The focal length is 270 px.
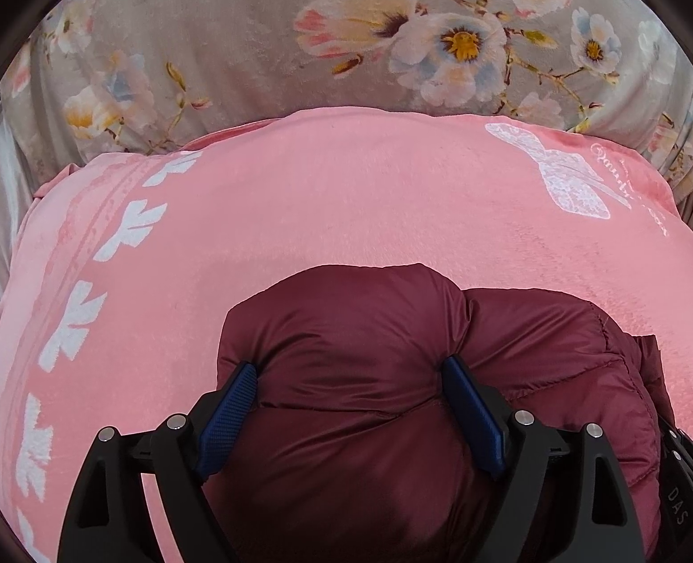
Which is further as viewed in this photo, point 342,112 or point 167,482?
point 342,112

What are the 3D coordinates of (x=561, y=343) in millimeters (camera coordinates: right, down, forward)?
(97, 27, 95)

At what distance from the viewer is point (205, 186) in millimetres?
309

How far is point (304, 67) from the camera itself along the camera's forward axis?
1.087ft

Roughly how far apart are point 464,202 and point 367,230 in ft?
0.330

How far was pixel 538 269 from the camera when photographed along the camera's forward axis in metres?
0.181

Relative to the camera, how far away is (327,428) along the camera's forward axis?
0.289 ft

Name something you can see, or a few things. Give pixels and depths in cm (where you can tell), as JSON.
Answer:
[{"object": "pink blanket", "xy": [349, 207], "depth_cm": 25.0}, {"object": "puffy red jacket", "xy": [349, 350], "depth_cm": 9.9}, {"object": "flowery cover", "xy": [242, 51]}]

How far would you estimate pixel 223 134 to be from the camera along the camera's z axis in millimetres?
420

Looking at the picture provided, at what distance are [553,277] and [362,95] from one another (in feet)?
1.324

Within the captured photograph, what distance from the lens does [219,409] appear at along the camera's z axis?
7.8 cm

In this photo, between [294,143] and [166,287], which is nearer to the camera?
[166,287]

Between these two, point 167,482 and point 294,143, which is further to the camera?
point 294,143

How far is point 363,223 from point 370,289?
135 millimetres

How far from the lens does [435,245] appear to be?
0.209m

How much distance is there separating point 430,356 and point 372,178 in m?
0.216

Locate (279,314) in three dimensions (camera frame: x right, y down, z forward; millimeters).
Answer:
(-28, 13, 111)

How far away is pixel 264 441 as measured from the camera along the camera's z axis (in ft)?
0.284
